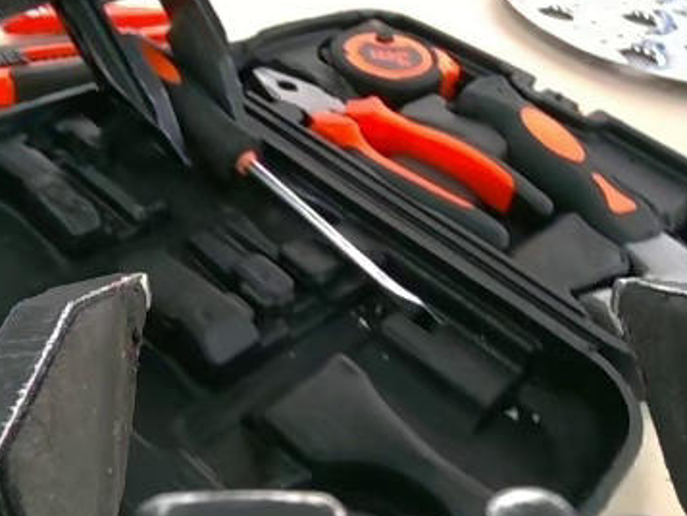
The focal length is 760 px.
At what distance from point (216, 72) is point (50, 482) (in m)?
0.255

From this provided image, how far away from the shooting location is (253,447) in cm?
20.0

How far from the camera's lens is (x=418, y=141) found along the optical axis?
0.320m

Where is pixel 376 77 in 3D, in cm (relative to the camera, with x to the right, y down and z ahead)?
(1.5, -8.4, 35.7)

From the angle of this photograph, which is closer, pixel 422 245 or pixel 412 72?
pixel 422 245

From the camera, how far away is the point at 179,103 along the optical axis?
0.294m

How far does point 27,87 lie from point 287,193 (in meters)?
0.144

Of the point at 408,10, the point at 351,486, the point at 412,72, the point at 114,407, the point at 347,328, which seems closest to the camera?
the point at 114,407

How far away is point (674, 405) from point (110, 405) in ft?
0.216

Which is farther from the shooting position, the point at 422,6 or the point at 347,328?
the point at 422,6

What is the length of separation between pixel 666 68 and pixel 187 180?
332 mm

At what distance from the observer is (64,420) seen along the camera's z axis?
0.071m

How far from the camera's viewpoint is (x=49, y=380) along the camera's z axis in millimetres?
68

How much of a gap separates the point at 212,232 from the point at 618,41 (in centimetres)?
35.6

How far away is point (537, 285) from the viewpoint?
0.840ft

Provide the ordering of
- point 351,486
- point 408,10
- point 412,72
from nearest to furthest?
point 351,486 < point 412,72 < point 408,10

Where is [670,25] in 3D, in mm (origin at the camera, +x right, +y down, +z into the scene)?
(229, -163, 536)

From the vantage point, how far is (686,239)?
31.3 centimetres

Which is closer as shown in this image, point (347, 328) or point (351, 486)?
point (351, 486)

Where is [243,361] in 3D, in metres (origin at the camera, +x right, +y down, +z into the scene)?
(-0.030, 0.030, 0.227)

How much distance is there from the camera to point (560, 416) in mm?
230

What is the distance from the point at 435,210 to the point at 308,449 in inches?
4.47

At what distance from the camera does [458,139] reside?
0.320 m
